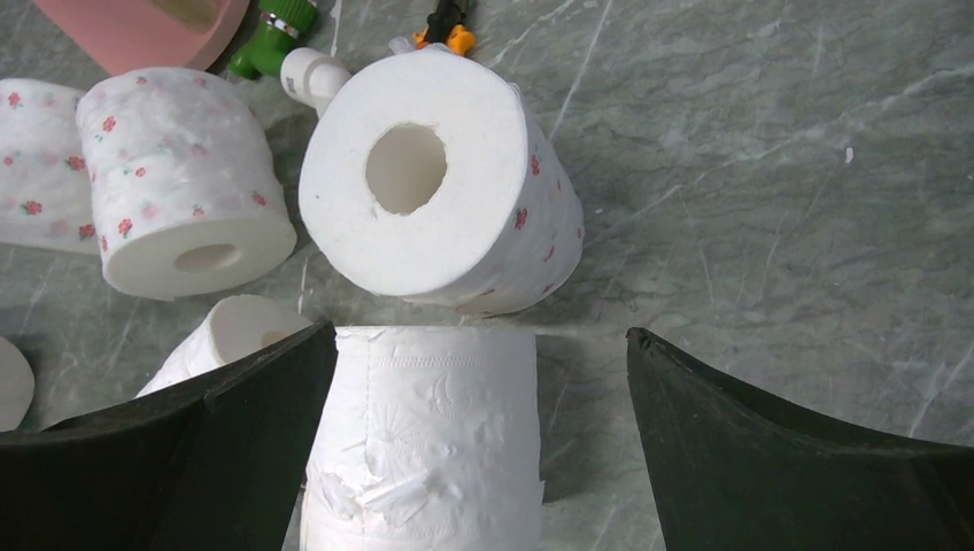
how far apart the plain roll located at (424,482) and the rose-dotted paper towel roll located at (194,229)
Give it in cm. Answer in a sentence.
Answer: The distance of the plain roll located at (424,482) from the rose-dotted paper towel roll located at (194,229) is about 20.6 cm.
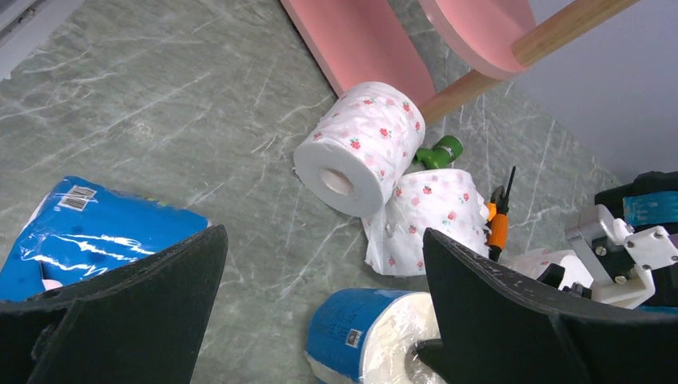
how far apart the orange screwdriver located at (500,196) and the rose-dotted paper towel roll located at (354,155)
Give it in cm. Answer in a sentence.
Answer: The distance of the orange screwdriver located at (500,196) from the rose-dotted paper towel roll located at (354,155) is about 36.6 cm.
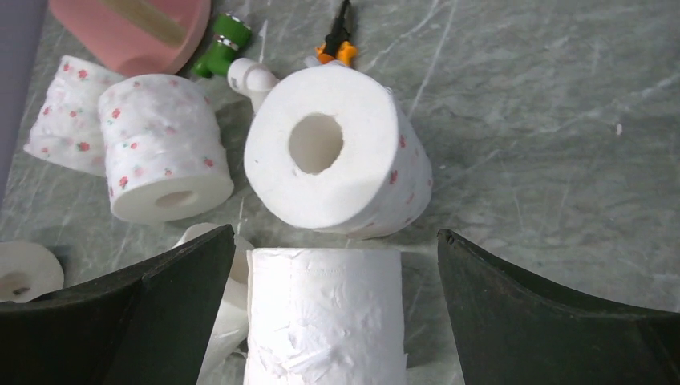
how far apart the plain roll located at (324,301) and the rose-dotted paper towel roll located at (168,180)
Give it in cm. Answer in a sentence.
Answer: The distance of the plain roll located at (324,301) from the rose-dotted paper towel roll located at (168,180) is about 18.6 cm.
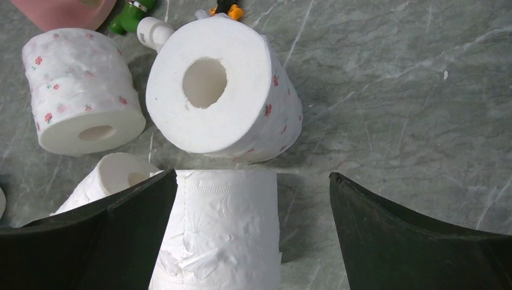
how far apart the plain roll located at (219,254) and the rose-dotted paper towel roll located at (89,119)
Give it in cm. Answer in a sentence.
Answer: The distance of the plain roll located at (219,254) from the rose-dotted paper towel roll located at (89,119) is about 20.8 cm.
